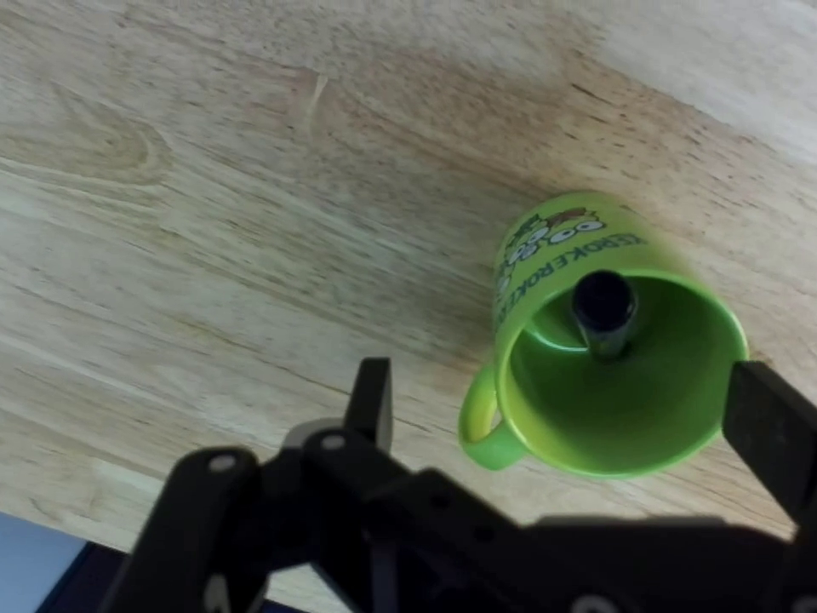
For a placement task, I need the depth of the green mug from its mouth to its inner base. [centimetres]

8.6 centimetres.

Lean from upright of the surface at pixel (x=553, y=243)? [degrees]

1°.

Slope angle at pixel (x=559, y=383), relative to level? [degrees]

87°.

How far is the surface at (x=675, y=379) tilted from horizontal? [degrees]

87°.

